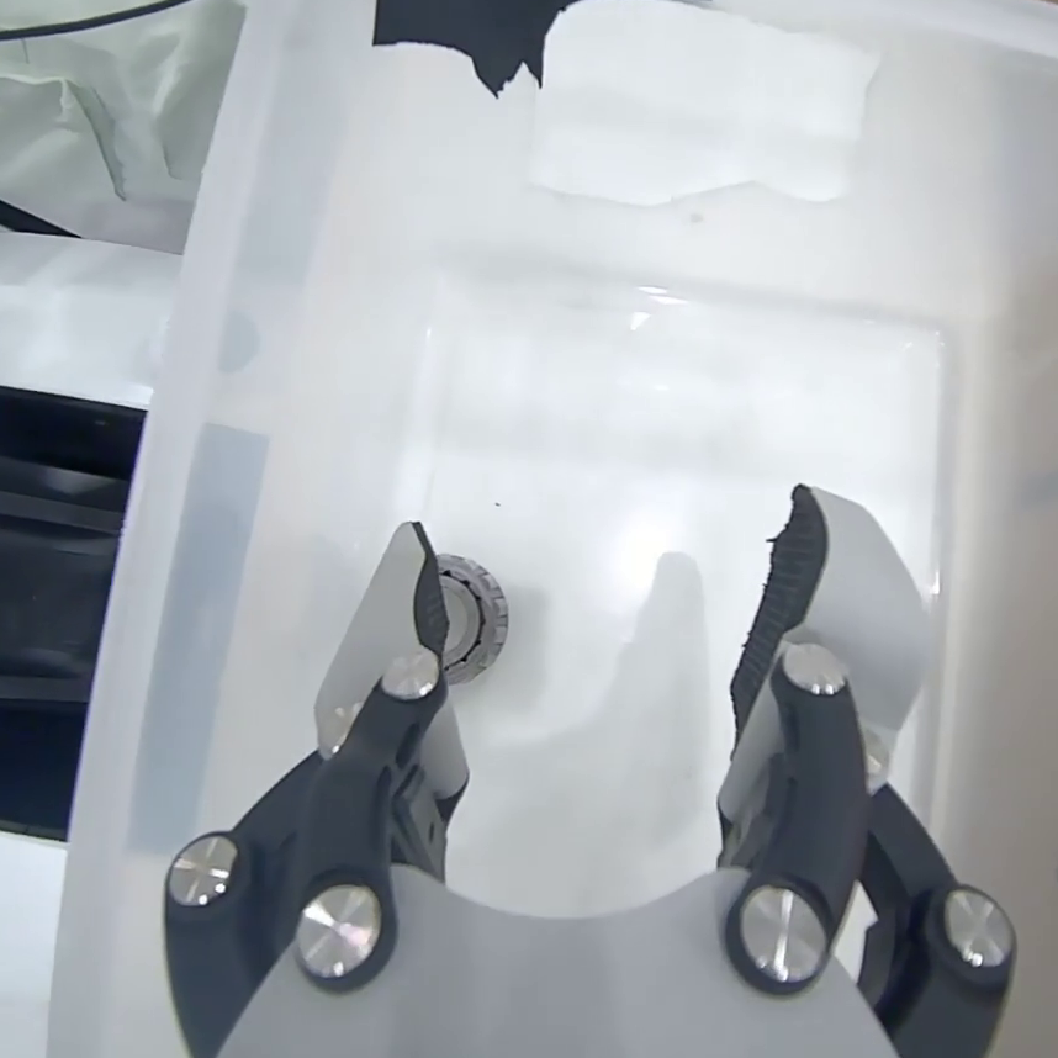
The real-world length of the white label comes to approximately 7 centimetres.
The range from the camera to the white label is 12 centimetres.
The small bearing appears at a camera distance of 17 centimetres.
